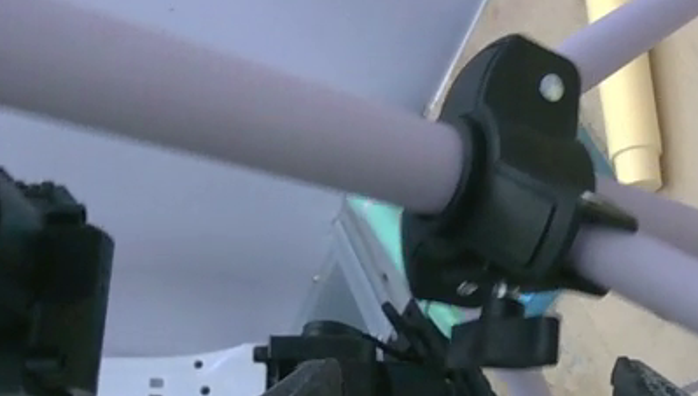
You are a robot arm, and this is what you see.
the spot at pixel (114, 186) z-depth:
0.723m
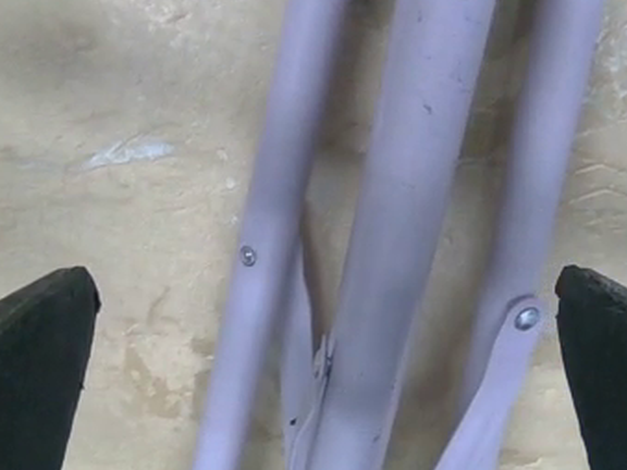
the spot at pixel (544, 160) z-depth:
0.184m
